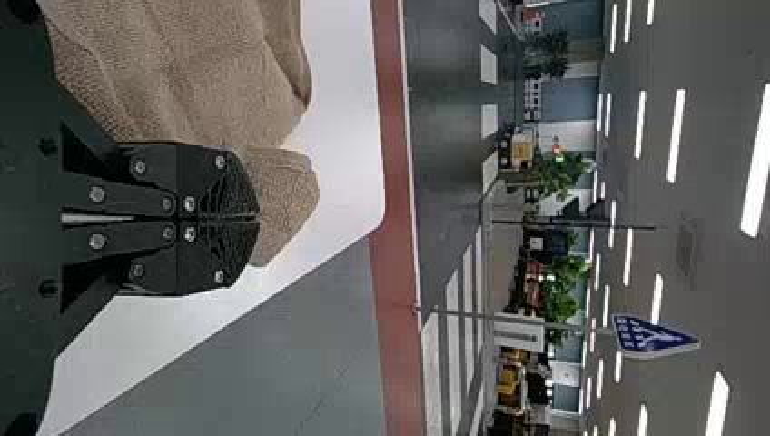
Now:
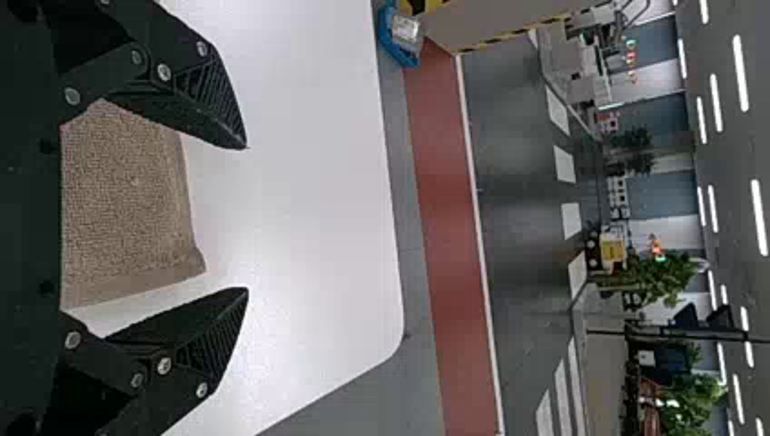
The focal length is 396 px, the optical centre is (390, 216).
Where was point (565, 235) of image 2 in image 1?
[483, 134]
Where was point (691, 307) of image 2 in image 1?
[575, 201]
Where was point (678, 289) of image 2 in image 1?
[569, 186]
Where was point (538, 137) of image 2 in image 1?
[466, 34]
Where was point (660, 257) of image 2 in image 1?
[559, 157]
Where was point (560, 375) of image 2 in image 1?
[467, 257]
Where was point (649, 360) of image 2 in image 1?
[538, 245]
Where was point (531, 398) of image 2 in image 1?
[443, 275]
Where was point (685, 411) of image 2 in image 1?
[558, 283]
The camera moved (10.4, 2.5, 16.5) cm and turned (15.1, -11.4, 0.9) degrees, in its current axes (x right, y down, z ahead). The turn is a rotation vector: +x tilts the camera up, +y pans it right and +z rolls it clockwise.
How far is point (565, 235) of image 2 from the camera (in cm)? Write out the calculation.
Match in image 1: (483, 134)
Lens distortion: small
Without the rotation = (483, 134) rotated by (-15.1, 11.4, -0.9) degrees = (568, 236)
Disparity in x = 568 − 565 = 3 px, too small to triangulate
Estimated depth ≈ 630.7 cm
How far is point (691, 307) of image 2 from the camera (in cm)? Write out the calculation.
Match in image 1: (575, 201)
Lens distortion: small
Without the rotation = (575, 201) rotated by (-15.1, 11.4, -0.9) degrees = (690, 308)
Disparity in x = 690 − 691 = -1 px, too small to triangulate
Estimated depth ≈ 523.5 cm
